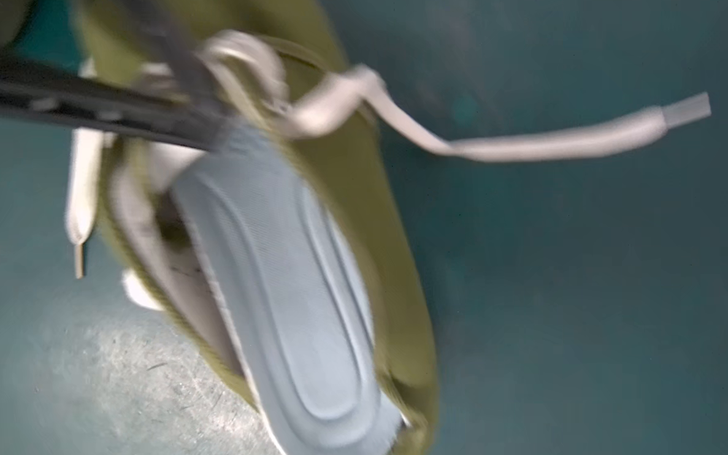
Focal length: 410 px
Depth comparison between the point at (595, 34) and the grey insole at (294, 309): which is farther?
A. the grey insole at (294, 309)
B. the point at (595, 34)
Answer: B
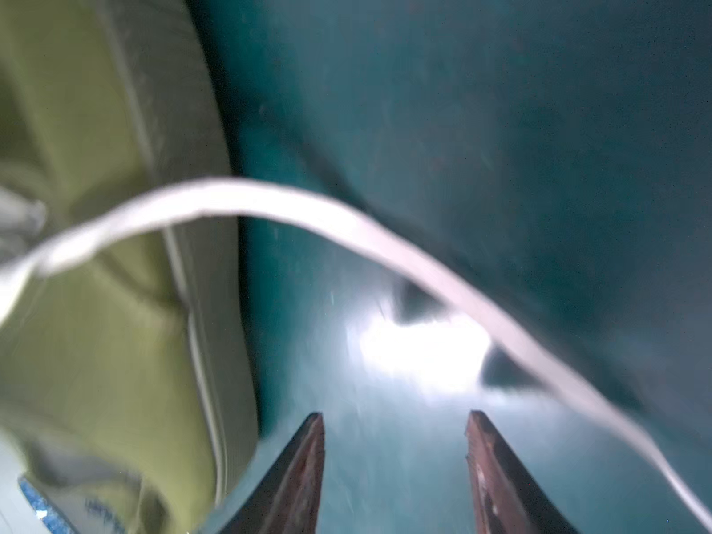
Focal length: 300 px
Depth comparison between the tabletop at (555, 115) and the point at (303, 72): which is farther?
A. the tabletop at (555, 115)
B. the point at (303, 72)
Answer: B
